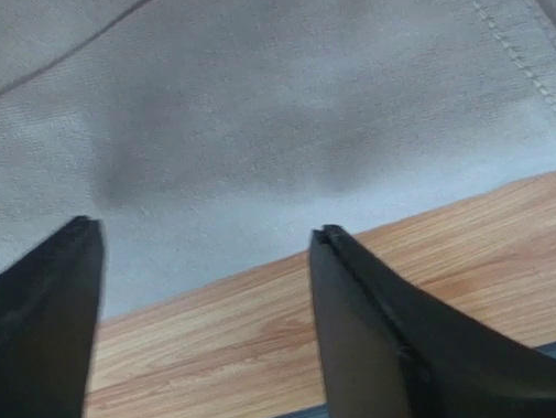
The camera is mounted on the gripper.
Question: Tell me which of point x=183, y=158 and point x=226, y=287 is more distant from the lens. Reply in plain English.
Answer: Point x=226, y=287 lies farther out.

Question: What's the spatial distance between point x=183, y=158 and point x=191, y=195? Reply in plain English.
Answer: It's about 1.3 cm.

Question: What's the depth to point x=346, y=15? Reply in plain English.
Answer: Depth: 17.0 cm.

Question: I'm wondering how far point x=208, y=126 is from point x=346, y=15. Reply in plain English.
Answer: About 4.5 cm apart.

Question: How far does point x=226, y=287 sit from point x=221, y=87? Reply in plain English.
Answer: Looks like 10.7 cm.

Question: how far away is point x=191, y=195 from the camera in this shot
Reply in plain English.
Answer: 19.9 cm or so.

